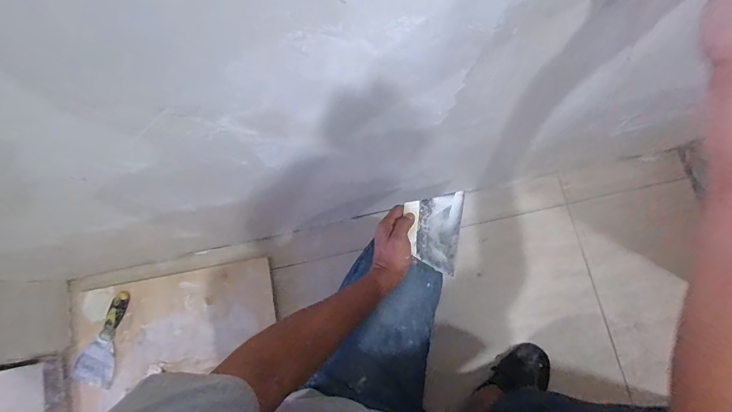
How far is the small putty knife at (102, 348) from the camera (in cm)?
82.0
